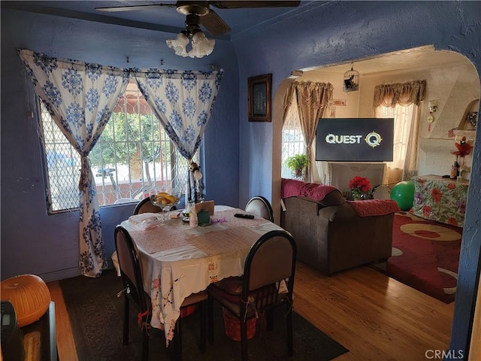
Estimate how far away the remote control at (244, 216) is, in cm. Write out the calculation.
Opposite edges: (233, 215), (254, 216)
True size across the view ≈ 17.3 cm
Size in pixels = √((254 − 233)² + (216 − 215)²) = 21 px
Focal length ≈ 330 px
Distance from the camera = focal length × true size ÷ size in pixels = 330 × 17.3 ÷ 21 = 271.9 cm
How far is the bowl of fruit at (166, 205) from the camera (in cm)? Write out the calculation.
Opposite edges: (166, 191), (166, 219)
True size across the view ≈ 22.4 cm
Size in pixels = 219 − 191 = 28 px
Distance from the camera = focal length × true size ÷ size in pixels = 330 × 22.4 ÷ 28 = 264.0 cm
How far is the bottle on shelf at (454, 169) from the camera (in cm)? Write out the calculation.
Opposite edges: (455, 161), (453, 179)
True size across the view ≈ 26.8 cm
Size in pixels = √((455 − 453)² + (179 − 161)²) = 18 px
Distance from the camera = focal length × true size ÷ size in pixels = 330 × 26.8 ÷ 18 = 491.3 cm
